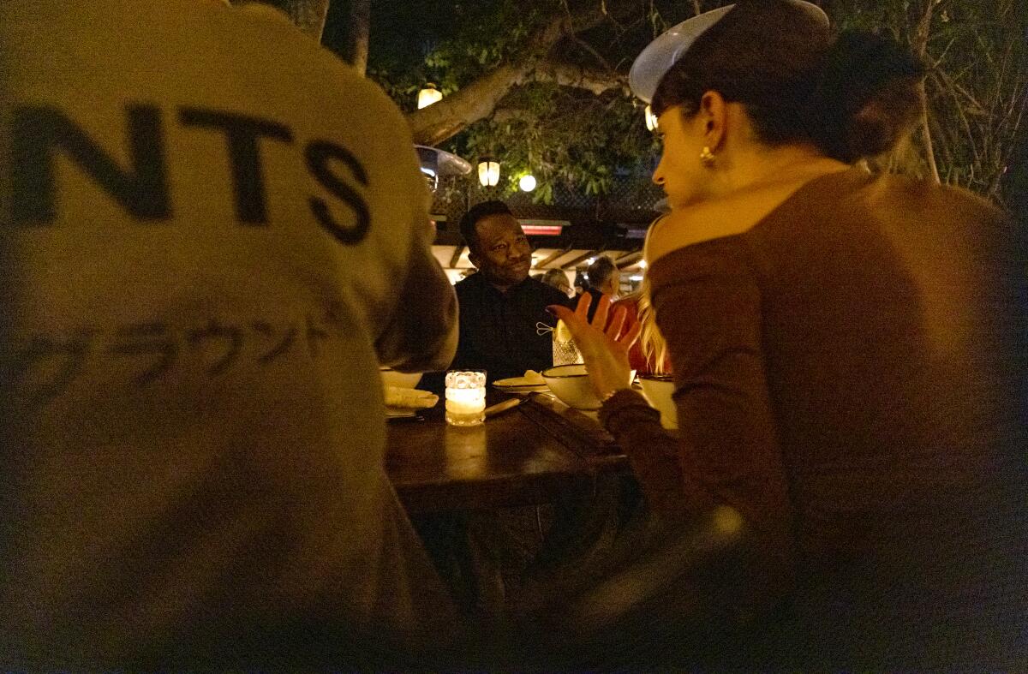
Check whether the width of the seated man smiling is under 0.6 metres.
Yes.

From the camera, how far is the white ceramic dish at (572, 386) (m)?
1.23 metres.

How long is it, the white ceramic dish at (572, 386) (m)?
0.14 metres.

